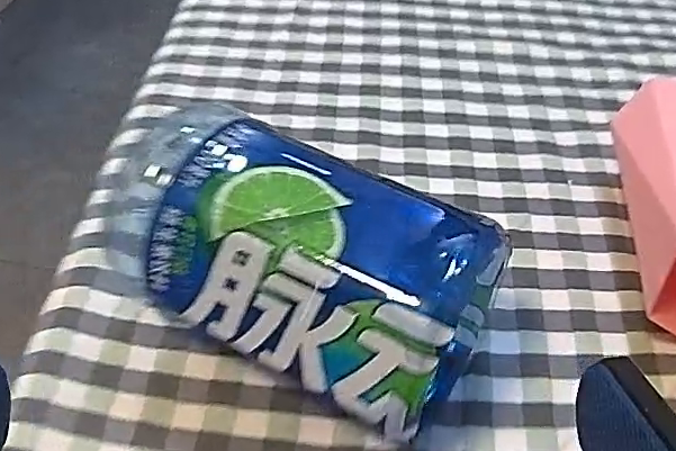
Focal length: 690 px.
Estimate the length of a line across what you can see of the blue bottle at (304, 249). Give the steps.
Real span: about 6.0 cm
Opposite edges: (257, 361), (343, 161)
Span in the image = sqrt((343 - 257)^2 + (361 - 161)^2) = 218 px
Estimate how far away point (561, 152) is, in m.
0.294
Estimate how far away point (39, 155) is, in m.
1.127
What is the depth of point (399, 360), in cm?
16.0
